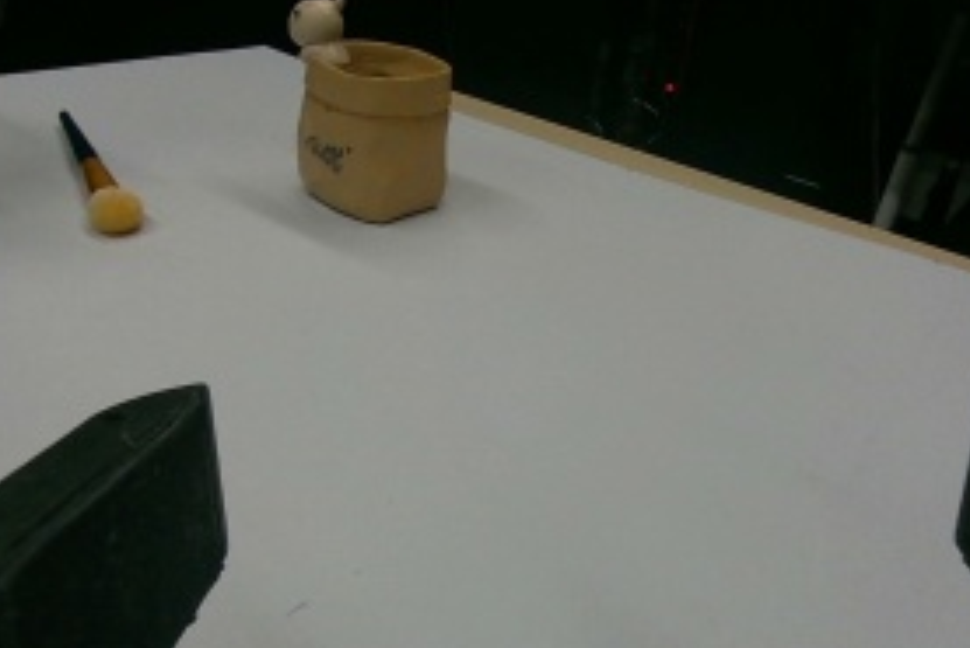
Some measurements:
**What does the tan bag-shaped holder at <372, 124> measure across?**
78 millimetres

**Give the 3D distance separating the makeup brush at <113, 208> and the tan bag-shaped holder at <372, 124>.**
131 millimetres

**Along the viewing direction, how far away is the makeup brush at <113, 208>?**
364 millimetres

